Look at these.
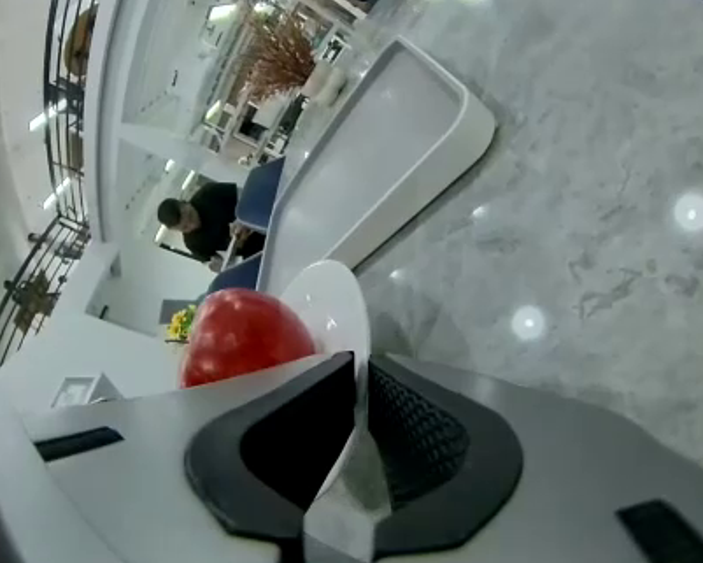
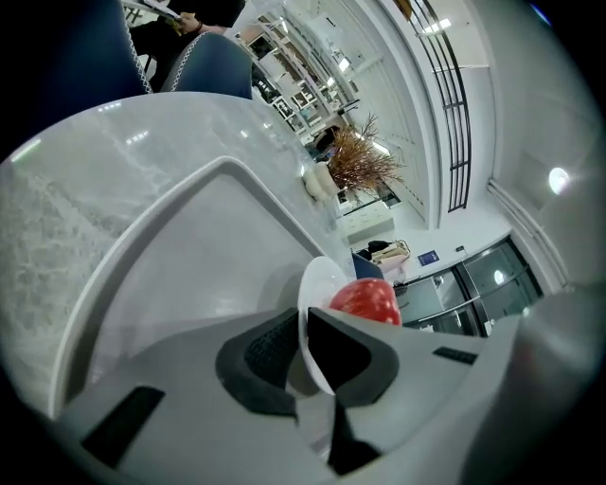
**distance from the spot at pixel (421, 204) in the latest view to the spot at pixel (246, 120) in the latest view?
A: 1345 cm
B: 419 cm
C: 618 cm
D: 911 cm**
B

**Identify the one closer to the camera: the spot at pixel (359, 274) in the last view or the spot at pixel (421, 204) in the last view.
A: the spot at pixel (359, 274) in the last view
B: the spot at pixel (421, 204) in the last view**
A

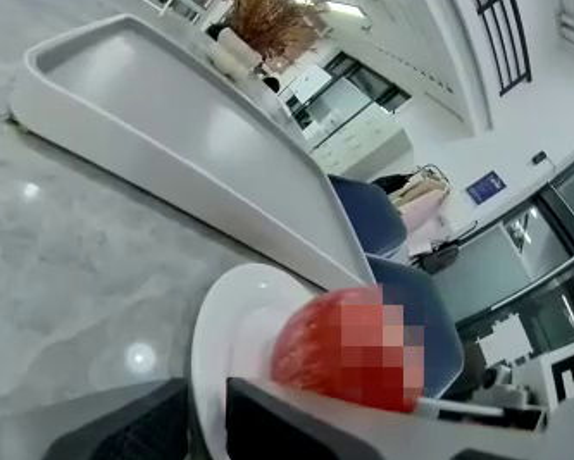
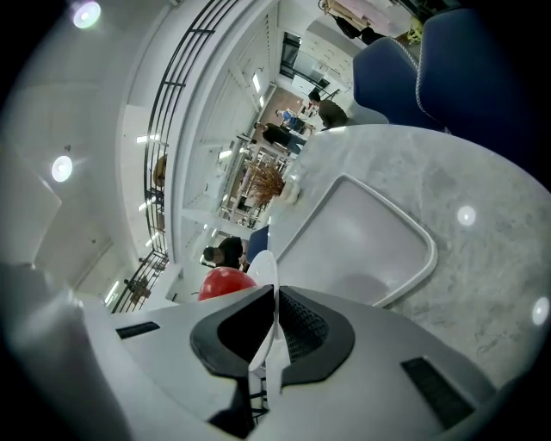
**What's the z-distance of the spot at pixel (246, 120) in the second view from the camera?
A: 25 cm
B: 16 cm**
A

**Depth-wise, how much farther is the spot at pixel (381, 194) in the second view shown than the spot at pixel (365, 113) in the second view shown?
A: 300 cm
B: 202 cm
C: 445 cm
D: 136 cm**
D

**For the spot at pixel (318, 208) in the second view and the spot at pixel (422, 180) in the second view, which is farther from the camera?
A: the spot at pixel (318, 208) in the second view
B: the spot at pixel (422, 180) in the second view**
B

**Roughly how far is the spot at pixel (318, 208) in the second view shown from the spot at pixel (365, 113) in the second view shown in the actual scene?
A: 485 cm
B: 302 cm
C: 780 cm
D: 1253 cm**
A

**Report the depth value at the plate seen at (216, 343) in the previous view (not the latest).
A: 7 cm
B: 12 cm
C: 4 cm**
B

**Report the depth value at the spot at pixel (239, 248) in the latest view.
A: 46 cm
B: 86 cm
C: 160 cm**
C

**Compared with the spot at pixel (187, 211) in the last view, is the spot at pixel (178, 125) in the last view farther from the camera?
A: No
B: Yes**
A

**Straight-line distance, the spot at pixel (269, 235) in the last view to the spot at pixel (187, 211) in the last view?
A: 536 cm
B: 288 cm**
B

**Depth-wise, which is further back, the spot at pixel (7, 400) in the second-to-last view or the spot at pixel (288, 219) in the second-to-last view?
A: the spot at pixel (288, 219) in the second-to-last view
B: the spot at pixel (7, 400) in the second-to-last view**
A

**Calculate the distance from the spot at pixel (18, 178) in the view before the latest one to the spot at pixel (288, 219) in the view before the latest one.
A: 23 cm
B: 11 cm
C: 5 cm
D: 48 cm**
A

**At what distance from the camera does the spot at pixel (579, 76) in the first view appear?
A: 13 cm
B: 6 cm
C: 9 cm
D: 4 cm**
C

